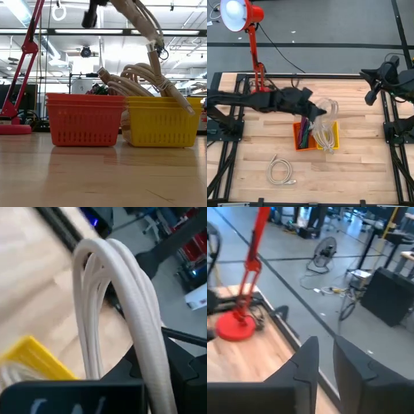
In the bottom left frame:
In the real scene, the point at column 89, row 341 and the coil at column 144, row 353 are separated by 2.7 inches, point to point.
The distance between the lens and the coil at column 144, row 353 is 2.5 inches.
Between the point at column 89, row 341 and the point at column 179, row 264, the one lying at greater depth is the point at column 179, row 264.
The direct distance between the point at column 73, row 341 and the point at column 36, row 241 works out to 10.4 inches.
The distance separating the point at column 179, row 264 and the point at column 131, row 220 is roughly 64.2 inches.
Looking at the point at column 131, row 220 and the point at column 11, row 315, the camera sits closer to the point at column 11, row 315.
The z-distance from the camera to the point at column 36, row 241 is 19.5 inches.
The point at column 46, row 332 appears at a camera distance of 16.2 inches.
